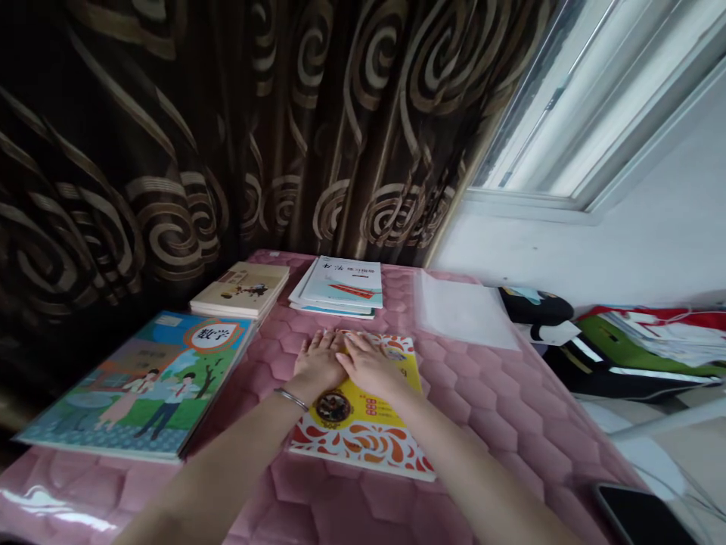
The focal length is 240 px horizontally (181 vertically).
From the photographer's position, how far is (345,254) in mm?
934

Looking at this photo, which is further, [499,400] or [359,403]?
[499,400]

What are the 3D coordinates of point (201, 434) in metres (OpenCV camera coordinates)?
(-0.215, 0.288, 0.288)

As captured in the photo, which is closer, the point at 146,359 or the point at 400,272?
the point at 146,359

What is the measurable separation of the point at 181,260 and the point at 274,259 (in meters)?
0.376

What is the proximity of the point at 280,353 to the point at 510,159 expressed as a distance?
1.634 meters

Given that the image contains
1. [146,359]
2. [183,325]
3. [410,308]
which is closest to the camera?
[146,359]

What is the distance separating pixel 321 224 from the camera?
768 mm

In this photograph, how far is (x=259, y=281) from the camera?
0.541 m

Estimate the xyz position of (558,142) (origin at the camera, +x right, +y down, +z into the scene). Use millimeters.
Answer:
(751, -677, 1062)

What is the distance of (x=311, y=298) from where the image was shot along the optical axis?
0.606 m

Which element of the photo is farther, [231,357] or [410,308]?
[410,308]

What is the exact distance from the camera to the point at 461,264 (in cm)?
111.5

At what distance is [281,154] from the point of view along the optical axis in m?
0.677

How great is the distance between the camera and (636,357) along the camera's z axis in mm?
1208

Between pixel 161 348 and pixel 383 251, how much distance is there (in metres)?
0.696

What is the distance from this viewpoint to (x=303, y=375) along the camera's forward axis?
0.356m

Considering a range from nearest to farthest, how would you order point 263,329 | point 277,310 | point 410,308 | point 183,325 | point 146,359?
1. point 146,359
2. point 183,325
3. point 263,329
4. point 277,310
5. point 410,308

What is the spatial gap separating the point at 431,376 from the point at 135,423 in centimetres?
46.6

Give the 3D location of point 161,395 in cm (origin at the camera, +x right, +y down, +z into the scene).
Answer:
(-28.5, 23.3, 29.6)

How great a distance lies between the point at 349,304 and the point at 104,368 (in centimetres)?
47.5

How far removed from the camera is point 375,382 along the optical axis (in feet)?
1.158

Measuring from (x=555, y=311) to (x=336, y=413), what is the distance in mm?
1082
